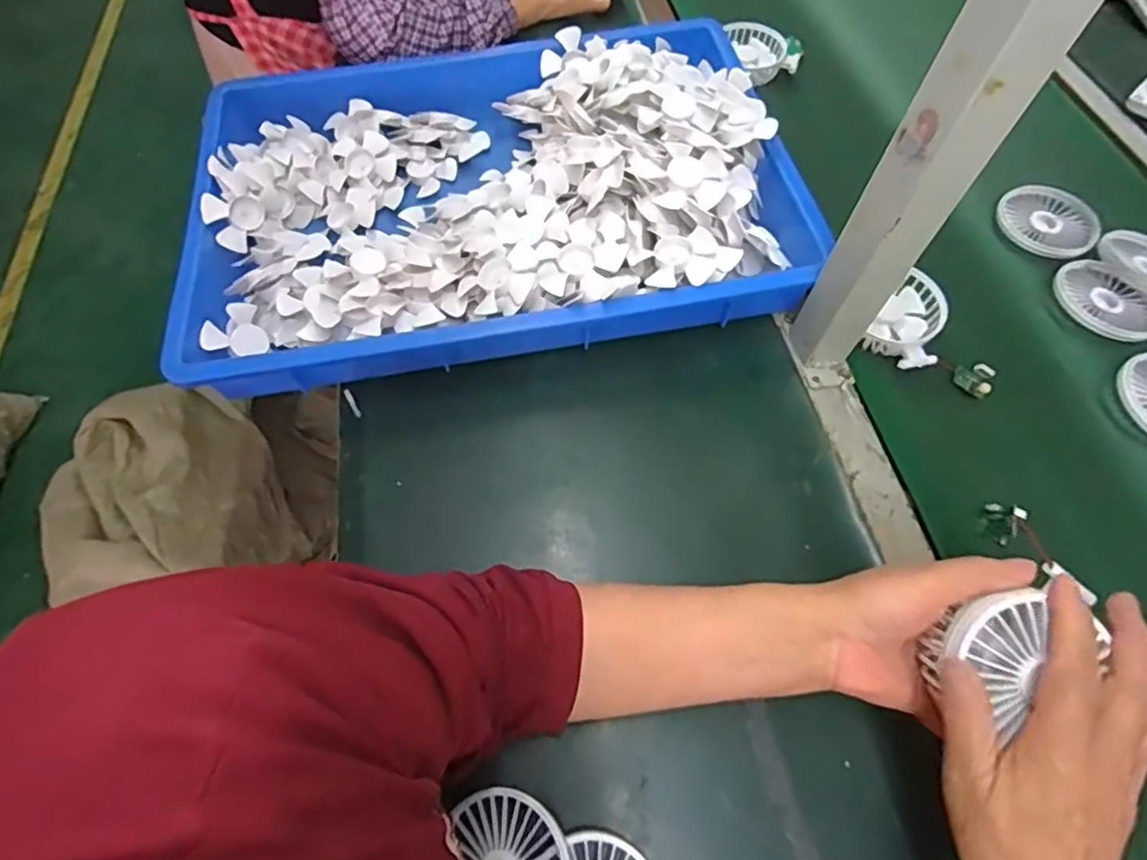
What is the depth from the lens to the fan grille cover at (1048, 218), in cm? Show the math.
Edges: (996, 204), (1099, 238)
Physical span across the view ≈ 10.6 cm
Apparent span = √((1099 − 996)² + (238 − 204)²) = 108 px
Focal length ≈ 620 px
Depth = focal length × physical span ÷ apparent span = 620 × 10.6 ÷ 108 = 60.9 cm
